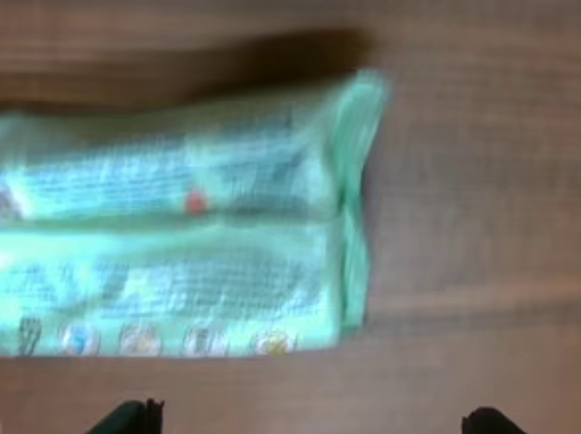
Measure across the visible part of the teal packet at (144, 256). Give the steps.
Actual size ~ 6.6 cm
Edge pixels: (130, 116), (155, 355)
Size in pixels = sqrt((155 - 130)**2 + (355 - 116)**2) = 240 px
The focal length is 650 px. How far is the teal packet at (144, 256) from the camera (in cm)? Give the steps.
Depth = focal length * actual size / size in pixels = 650 * 6.6 / 240 = 17.9 cm
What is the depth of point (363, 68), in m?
0.161
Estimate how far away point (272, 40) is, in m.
0.159
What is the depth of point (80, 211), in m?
0.163
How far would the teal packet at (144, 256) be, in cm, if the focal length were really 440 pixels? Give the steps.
Depth = focal length * actual size / size in pixels = 440 * 6.6 / 240 = 12.1 cm
